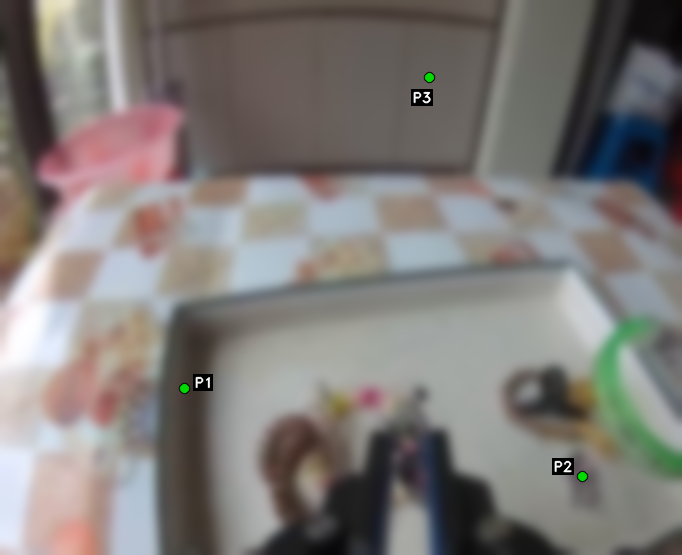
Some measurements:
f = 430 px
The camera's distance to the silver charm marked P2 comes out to 19.2 cm.
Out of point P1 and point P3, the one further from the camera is point P3.
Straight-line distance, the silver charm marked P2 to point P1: 23.7 cm.
